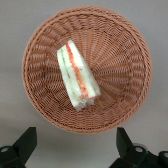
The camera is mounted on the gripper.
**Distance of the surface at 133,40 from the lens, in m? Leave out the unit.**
0.28

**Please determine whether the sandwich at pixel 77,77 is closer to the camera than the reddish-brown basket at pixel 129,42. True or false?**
true

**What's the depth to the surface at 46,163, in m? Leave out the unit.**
0.44

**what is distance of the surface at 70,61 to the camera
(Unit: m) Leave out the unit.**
0.28

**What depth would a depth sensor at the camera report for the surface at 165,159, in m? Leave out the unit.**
0.09

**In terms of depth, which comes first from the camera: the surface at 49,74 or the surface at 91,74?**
surface at 91,74

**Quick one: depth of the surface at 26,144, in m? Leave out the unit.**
0.13

